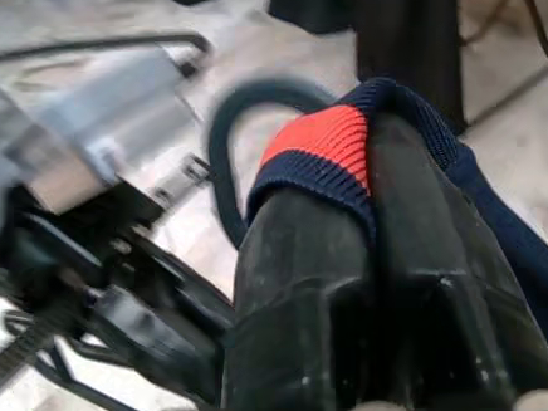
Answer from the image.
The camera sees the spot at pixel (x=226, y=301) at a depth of 8.1 inches.
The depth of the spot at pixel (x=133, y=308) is 7.4 inches.
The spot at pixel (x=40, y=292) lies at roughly 7.6 inches from the camera.
